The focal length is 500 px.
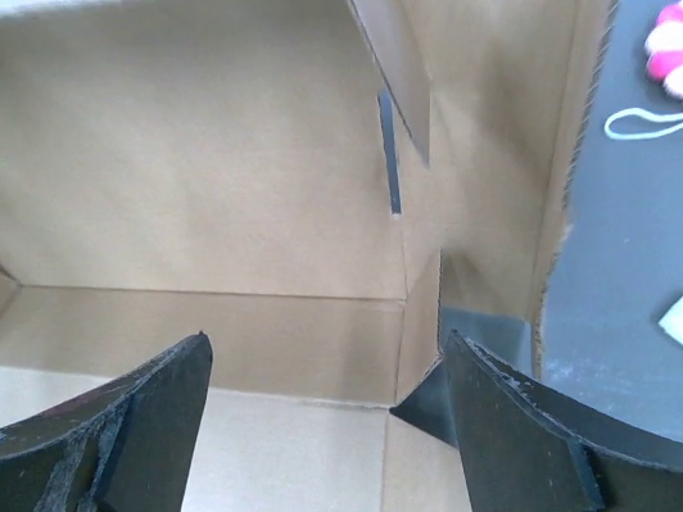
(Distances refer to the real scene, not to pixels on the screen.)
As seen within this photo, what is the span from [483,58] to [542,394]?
0.356 feet

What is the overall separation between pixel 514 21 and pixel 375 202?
3.60 inches

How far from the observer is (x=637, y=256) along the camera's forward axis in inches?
9.76

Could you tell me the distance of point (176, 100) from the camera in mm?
195

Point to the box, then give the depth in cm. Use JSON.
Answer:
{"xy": [186, 182], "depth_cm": 23.0}

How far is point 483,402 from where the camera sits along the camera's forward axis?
0.114 meters

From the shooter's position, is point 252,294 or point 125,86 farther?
point 252,294

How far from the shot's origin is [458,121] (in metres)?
0.180

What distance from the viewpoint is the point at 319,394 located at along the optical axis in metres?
0.265

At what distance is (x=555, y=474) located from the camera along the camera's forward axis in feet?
0.253

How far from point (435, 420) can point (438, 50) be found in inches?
6.76

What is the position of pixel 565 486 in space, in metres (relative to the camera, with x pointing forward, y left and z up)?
(0.074, -0.034, -0.035)

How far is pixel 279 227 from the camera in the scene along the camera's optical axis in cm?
24.4

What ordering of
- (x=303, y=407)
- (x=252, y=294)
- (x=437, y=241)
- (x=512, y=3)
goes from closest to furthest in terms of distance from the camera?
1. (x=512, y=3)
2. (x=437, y=241)
3. (x=303, y=407)
4. (x=252, y=294)

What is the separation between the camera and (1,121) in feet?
0.718

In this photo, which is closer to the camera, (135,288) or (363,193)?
(363,193)

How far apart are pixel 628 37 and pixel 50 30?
281 millimetres

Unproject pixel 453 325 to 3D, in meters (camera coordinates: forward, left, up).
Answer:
(0.259, -0.058, -0.036)
